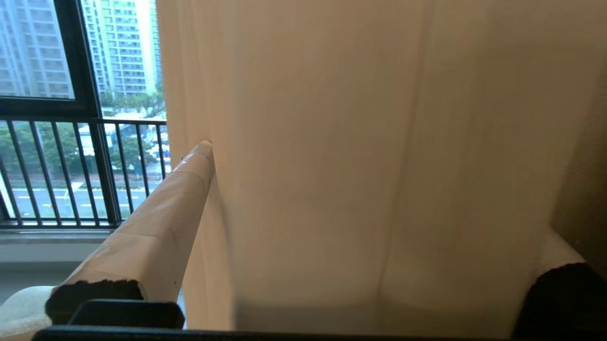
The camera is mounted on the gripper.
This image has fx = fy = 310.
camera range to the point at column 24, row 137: 1.7 m
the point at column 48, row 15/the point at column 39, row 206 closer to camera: the point at column 48, row 15
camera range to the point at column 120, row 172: 1.9 m
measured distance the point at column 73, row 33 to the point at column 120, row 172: 0.8 m
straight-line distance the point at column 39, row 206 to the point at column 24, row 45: 1.0 m
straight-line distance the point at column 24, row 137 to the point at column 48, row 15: 0.7 m
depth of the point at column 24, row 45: 1.6 m
